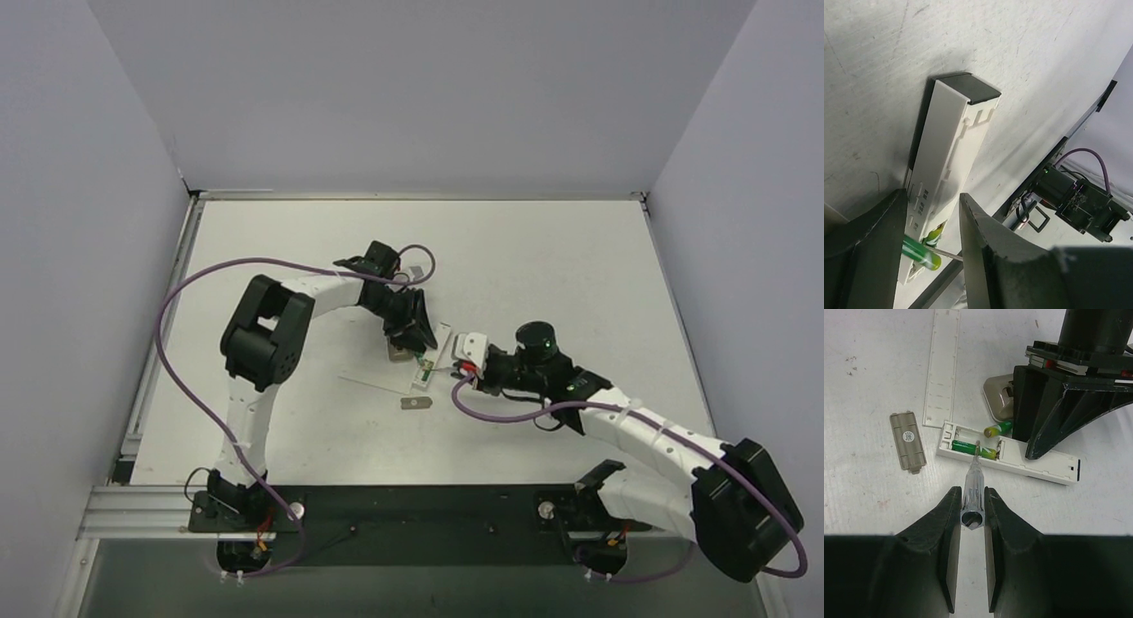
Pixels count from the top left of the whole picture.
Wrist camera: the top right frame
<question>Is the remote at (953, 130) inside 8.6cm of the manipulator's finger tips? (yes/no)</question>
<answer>Yes</answer>
